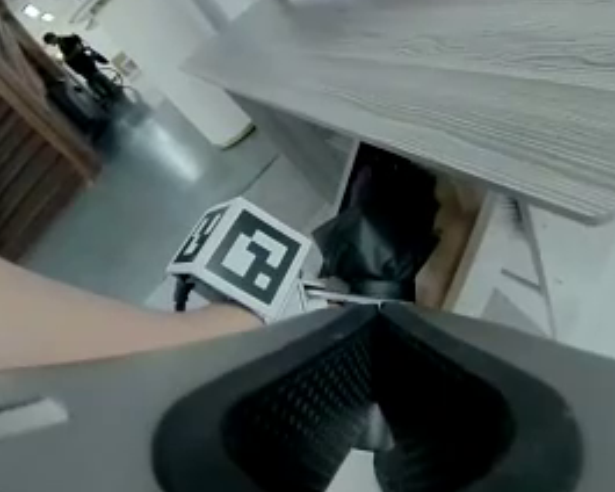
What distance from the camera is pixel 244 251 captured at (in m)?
0.256

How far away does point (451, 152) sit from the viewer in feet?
0.692

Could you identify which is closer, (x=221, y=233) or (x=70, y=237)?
(x=221, y=233)

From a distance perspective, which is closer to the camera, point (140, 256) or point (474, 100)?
point (474, 100)

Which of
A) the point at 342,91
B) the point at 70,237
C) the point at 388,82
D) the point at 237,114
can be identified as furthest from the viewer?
the point at 70,237

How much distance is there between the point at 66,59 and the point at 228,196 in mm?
4271

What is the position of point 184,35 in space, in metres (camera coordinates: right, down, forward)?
(-0.495, -0.745, 1.153)

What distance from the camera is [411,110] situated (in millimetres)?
253

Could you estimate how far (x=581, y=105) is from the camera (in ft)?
0.529

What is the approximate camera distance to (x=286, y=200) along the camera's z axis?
1.252 m

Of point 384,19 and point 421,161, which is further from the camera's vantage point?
point 384,19

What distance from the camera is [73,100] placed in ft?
10.697

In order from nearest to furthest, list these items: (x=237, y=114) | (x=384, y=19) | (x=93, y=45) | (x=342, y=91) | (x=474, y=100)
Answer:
(x=474, y=100) < (x=342, y=91) < (x=384, y=19) < (x=237, y=114) < (x=93, y=45)

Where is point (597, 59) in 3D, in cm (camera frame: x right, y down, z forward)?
(19.7, -11.7, 16.3)

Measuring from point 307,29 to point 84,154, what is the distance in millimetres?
2727

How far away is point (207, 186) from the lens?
1.426 m

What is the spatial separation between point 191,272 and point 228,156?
129.6cm

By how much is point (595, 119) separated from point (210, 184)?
139.5 centimetres

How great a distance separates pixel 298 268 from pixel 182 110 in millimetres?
1321

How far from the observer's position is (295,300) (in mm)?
268

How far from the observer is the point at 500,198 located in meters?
0.284

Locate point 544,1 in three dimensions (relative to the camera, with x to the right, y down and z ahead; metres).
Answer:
(0.210, -0.211, 0.214)

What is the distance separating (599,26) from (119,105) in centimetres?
474.9
